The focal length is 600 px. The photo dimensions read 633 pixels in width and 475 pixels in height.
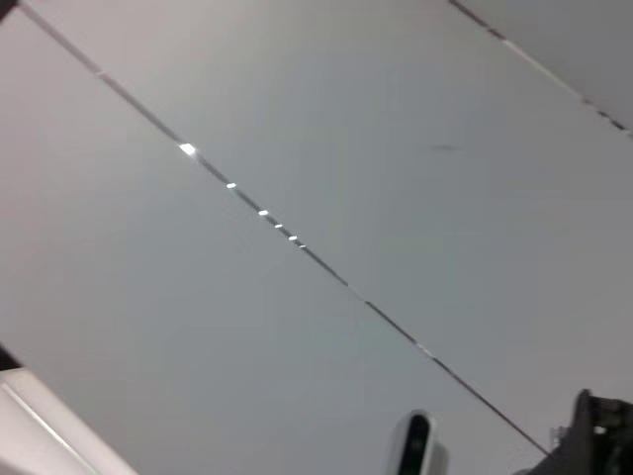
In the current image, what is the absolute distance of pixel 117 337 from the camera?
34.69 inches

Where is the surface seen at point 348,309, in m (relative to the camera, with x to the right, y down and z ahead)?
(0.036, 0.100, 0.850)

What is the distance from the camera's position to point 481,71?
85.8 centimetres

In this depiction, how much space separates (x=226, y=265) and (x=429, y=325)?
0.30 metres

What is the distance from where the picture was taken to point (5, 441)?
0.80 meters

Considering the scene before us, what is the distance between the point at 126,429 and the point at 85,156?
0.41 metres

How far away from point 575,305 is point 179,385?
56.3 cm

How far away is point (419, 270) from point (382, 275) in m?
0.05

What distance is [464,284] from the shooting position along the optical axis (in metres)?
0.84

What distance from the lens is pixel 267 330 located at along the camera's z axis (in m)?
0.86

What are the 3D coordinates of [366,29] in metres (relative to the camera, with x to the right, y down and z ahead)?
(0.063, -0.307, 0.881)

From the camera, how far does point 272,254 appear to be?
86.7 cm

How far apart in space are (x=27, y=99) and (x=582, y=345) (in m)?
0.88

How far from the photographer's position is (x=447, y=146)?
0.85 metres

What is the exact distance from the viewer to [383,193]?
0.86 meters

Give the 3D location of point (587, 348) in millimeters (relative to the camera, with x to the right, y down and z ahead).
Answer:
(355, 147, 811)

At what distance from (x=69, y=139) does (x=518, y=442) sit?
2.542 ft

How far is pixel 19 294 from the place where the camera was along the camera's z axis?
2.950 ft
